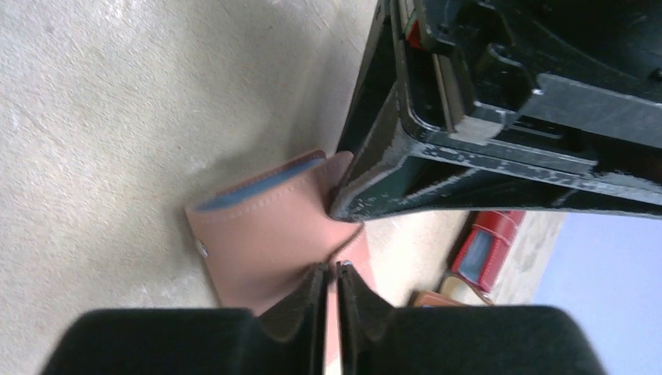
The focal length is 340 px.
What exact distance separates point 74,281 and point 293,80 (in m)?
0.11

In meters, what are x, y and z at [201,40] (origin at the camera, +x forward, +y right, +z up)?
(0.123, -0.049, 0.055)

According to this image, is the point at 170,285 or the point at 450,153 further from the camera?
the point at 170,285

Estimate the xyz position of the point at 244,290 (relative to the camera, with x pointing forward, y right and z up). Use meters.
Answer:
(0.142, -0.039, -0.041)

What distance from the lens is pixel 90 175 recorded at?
11.1 cm

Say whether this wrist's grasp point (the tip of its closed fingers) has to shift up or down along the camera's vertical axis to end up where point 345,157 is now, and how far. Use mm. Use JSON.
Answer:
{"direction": "up", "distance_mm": 42}

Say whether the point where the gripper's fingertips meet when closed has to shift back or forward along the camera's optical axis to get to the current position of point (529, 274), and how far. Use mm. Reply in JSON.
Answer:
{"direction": "forward", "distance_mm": 346}

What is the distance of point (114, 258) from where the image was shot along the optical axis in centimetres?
12.2

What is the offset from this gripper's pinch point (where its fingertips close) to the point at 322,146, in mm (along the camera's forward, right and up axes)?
(25, -6, 49)

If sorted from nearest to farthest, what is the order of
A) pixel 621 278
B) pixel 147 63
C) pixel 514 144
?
pixel 514 144, pixel 147 63, pixel 621 278

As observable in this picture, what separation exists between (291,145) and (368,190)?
0.170ft

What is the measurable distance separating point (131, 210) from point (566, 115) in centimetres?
13.6

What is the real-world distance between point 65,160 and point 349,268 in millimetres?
100

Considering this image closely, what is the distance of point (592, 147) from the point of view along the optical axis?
91 mm

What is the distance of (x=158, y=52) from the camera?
11.5 cm

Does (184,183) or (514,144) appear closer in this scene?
(514,144)

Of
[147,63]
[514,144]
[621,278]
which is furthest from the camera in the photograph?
[621,278]

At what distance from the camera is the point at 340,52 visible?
0.17 meters

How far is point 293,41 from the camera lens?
0.482 feet

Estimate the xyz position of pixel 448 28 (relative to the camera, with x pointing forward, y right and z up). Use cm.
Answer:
(7.7, 2.5, 3.7)

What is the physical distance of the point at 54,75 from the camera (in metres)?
0.10

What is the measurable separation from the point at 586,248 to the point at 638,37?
0.57 meters

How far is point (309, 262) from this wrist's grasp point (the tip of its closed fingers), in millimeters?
13

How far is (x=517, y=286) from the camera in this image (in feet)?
1.52

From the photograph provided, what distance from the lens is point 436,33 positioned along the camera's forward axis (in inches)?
2.93

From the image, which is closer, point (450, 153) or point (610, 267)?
point (450, 153)

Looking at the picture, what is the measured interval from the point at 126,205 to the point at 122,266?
2.4cm
